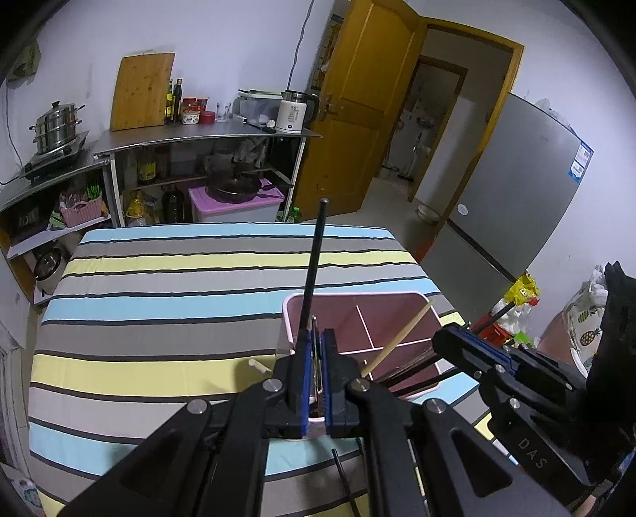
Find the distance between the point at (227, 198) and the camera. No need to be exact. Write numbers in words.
one hundred twenty-two centimetres
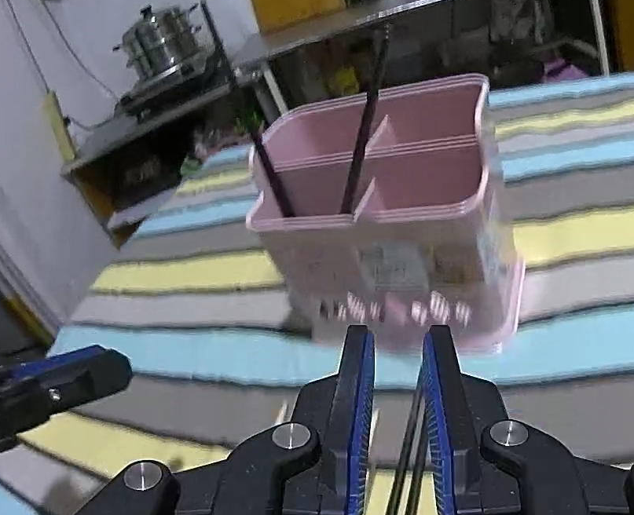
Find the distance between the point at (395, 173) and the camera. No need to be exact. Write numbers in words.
twenty-seven centimetres
